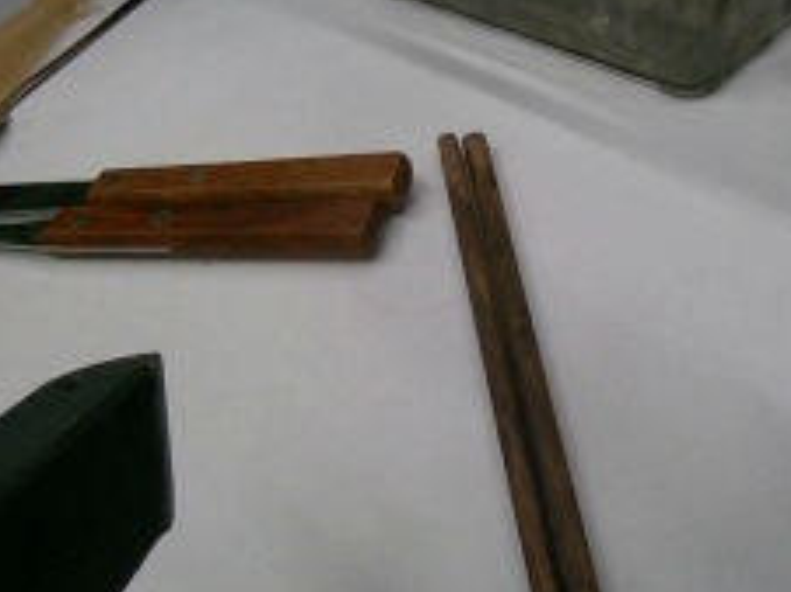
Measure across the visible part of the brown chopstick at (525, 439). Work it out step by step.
Physical span ~ 1.1 cm
Edges: (502, 445), (557, 432)
Span in pixels = sqrt((557 - 502)**2 + (445 - 432)**2) = 57 px
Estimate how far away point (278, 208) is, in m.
0.204
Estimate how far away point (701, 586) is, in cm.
13.2
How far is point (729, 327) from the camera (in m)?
0.167
